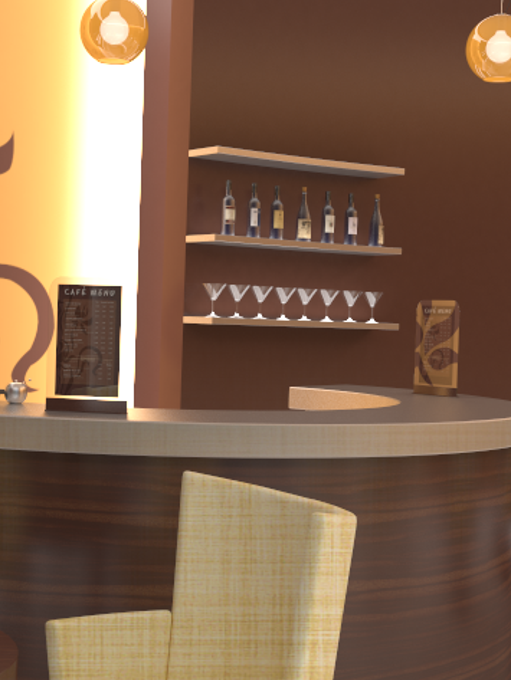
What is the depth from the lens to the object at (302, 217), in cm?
695.7
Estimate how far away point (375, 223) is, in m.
7.161
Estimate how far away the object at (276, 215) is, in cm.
684.8
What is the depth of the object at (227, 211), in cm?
665.3
